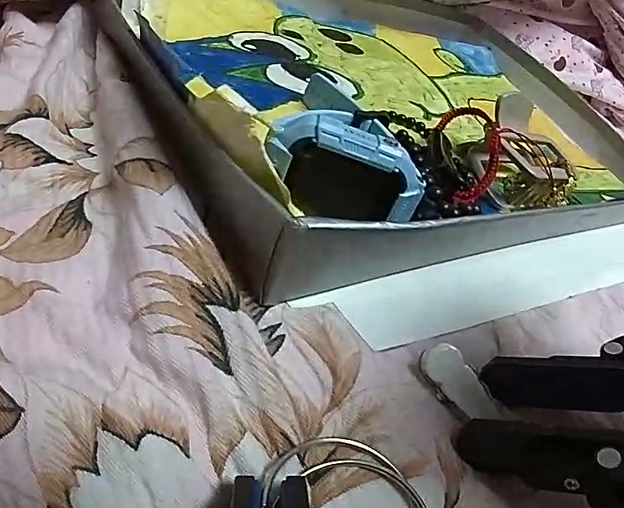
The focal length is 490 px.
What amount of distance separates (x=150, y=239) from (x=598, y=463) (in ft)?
0.46

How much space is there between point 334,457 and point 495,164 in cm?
15.4

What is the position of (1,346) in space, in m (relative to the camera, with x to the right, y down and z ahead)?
(-0.079, 0.020, 0.106)

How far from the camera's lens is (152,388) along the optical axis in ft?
0.37

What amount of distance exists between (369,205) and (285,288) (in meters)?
0.04

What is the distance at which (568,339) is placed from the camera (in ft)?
0.62

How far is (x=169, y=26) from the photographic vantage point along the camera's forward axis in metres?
0.26

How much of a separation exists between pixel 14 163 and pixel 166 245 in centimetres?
8.3

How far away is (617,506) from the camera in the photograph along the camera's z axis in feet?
0.31

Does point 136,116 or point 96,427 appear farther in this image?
point 136,116

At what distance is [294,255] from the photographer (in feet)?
0.45

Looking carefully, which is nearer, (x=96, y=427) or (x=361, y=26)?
(x=96, y=427)

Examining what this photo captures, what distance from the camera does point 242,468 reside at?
106 millimetres

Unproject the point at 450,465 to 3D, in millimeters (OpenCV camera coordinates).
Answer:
(42, 59, 129)

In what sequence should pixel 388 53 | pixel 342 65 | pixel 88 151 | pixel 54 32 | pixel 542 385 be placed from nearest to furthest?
pixel 542 385, pixel 88 151, pixel 54 32, pixel 342 65, pixel 388 53

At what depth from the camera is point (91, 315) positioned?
122mm

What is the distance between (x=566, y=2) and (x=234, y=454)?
1.937ft

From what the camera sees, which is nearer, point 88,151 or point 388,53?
point 88,151

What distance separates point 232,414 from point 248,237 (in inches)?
2.07

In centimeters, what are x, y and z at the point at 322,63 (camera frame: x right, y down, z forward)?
(0.9, -12.1, 29.4)

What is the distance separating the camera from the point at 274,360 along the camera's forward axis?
5.26 inches

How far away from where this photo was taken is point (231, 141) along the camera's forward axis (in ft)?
0.45

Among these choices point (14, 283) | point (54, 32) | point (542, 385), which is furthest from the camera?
point (54, 32)
